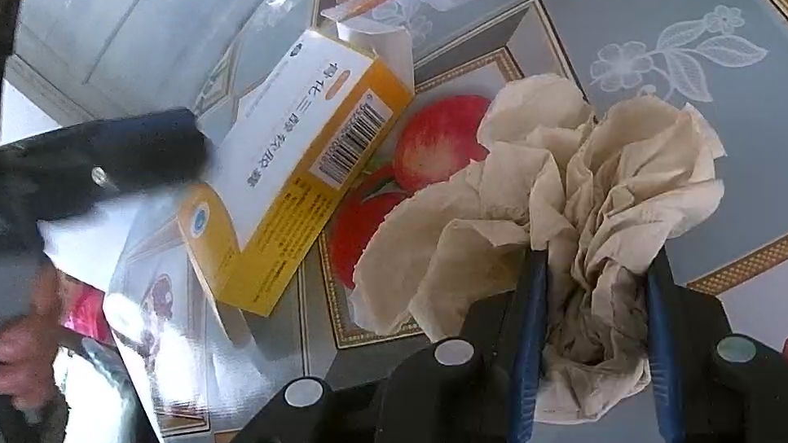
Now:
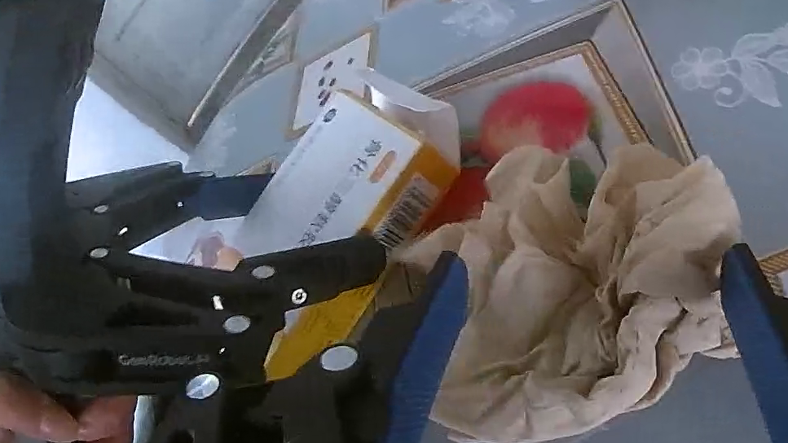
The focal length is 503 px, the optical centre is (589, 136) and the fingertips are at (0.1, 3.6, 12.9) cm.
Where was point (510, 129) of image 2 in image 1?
[425, 147]
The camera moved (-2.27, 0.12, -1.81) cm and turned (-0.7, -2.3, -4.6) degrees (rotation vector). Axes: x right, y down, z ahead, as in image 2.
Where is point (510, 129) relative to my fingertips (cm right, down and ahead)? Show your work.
Match in image 1: (425, 147)
Lens distortion: too large to triangulate
Depth ≈ 20.4 cm
Right of the camera = (x - centre x) * depth / focal length = (510 - 589) * 20.4 / 503 = -3.2 cm
Down from the camera = (y - centre y) * depth / focal length = (129 - 136) * 20.4 / 503 = -0.3 cm
From the fingertips = (right, down, depth) - fingertips = (-3.2, -0.3, 20.4) - (0.1, 3.6, 12.9) = (-3.3, -3.9, 7.5) cm
Would closing now pinch that exact spot? no
